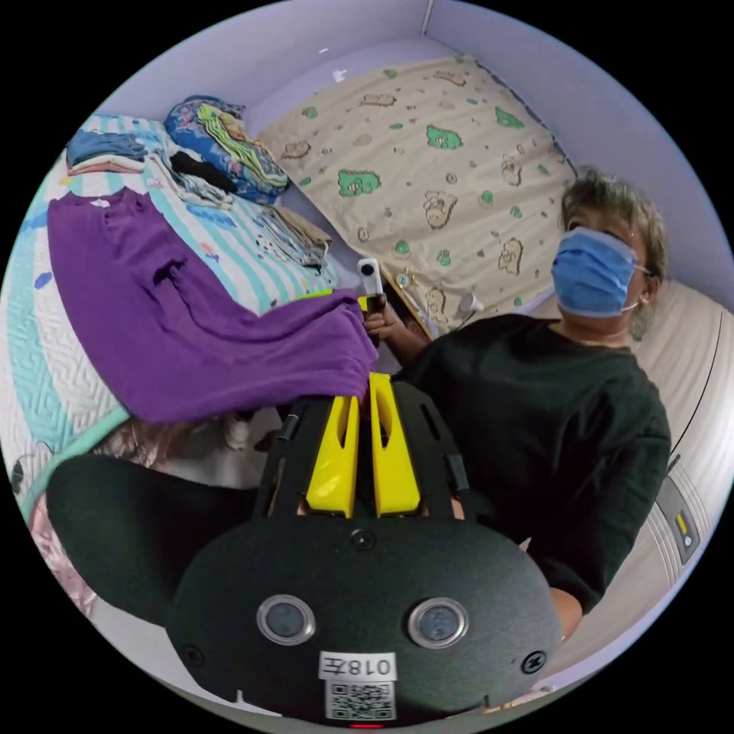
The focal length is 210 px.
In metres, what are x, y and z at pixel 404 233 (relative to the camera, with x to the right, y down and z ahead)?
(0.234, -0.916, 1.231)

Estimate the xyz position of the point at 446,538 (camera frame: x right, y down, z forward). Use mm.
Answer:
(20, 44, 45)

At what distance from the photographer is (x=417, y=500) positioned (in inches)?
2.43

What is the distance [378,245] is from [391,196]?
344mm

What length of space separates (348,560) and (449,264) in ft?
5.186

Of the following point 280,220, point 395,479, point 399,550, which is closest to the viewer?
point 399,550

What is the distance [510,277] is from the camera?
1292 mm

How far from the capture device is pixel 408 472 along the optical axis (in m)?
0.071

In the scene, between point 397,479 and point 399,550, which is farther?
point 397,479

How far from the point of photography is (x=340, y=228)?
1.227 meters

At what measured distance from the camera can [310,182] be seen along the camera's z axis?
105.8 centimetres

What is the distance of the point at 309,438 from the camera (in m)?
0.082

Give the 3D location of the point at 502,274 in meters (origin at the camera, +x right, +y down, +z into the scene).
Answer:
(0.960, -0.717, 1.285)

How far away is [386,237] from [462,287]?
0.617 meters

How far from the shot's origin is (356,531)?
0.159 ft

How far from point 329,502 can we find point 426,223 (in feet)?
5.131

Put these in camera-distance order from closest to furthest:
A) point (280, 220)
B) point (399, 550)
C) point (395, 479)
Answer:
point (399, 550), point (395, 479), point (280, 220)

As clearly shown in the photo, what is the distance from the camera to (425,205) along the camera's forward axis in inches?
44.13

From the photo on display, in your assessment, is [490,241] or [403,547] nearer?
[403,547]

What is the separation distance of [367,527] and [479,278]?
1649mm

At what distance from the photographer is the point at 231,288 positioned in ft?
1.605

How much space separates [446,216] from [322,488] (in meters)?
1.603

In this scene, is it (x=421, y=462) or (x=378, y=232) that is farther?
(x=378, y=232)
